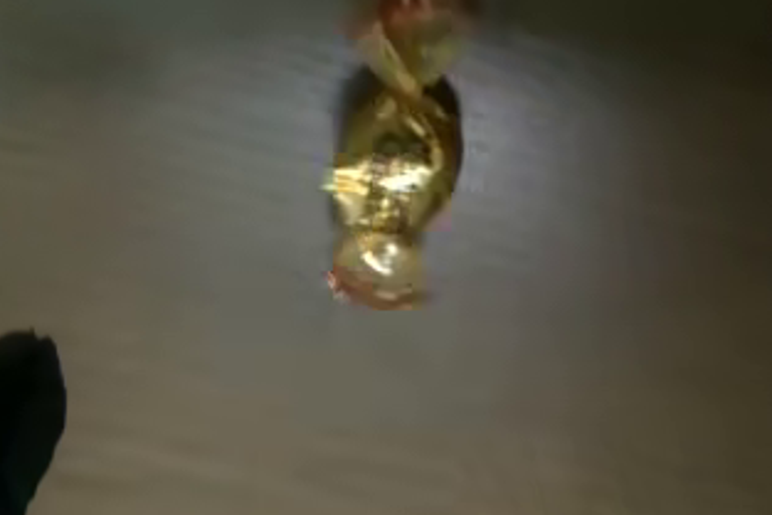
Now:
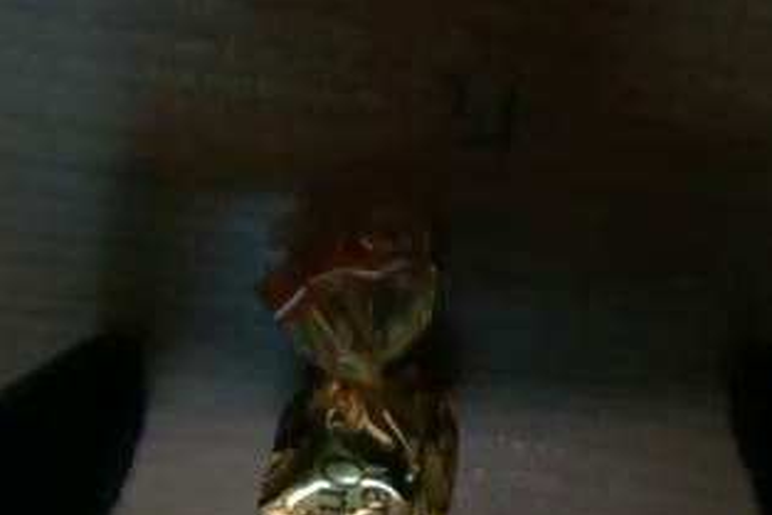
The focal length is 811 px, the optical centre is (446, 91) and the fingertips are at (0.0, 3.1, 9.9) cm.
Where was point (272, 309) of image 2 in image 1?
[352, 42]
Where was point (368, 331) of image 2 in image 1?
[419, 59]
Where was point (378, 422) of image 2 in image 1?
[416, 119]
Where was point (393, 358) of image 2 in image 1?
[429, 81]
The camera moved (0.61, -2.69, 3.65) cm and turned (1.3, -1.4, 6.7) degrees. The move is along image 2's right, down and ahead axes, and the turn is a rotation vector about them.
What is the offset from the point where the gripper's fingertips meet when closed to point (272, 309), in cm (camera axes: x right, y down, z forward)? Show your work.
In image 1: (352, 42)
Lens distortion: small
Corrected for the turn = (352, 42) rotated by (-1.3, 1.4, -6.7) degrees = (368, 71)
Disparity in y = 71 - 309 = -238 px
Pixels from centre = 71 - 91 = -20 px
Depth = (focal length * move down - pixels from centre * move ahead) / disparity = (811 * (-2.69) - (-20) * 3.65) / (-238) = (-2181.59 - (-73)) / (-238) = -2108.59 / (-238) = 8.9 cm
Right of the camera = (x - centre x) * depth / focal length = (272 - 446) * 8.9 / 811 = -1.9 cm
Down from the camera = (y - centre y) * depth / focal length = (309 - 91) * 8.9 / 811 = 2.4 cm
From the fingertips = (right, down, depth) - fingertips = (-1.9, 2.4, 8.9) - (0.0, 3.1, 9.9) = (-1.9, -0.7, -1.0) cm
If I closed now, would that point be between the fingertips? maybe
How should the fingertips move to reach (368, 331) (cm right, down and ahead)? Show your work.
In image 1: (419, 59)
Lens distortion: small
Corrected for the turn = (419, 59) rotated by (-1.3, 1.4, -6.7) degrees = (436, 80)
Disparity in y = 80 - 331 = -251 px
Pixels from centre = 80 - 91 = -11 px
Depth = (focal length * move down - pixels from centre * move ahead) / disparity = (811 * (-2.69) - (-11) * 3.65) / (-251) = (-2181.59 - (-40.15)) / (-251) = -2141.44 / (-251) = 8.5 cm
Right of the camera = (x - centre x) * depth / focal length = (368 - 446) * 8.5 / 811 = -0.8 cm
Down from the camera = (y - centre y) * depth / focal length = (331 - 91) * 8.5 / 811 = 2.5 cm
From the fingertips = (right, down, depth) - fingertips = (-0.8, 2.5, 8.5) - (0.0, 3.1, 9.9) = (-0.8, -0.6, -1.4) cm
If I closed now, would that point be between the fingertips? maybe
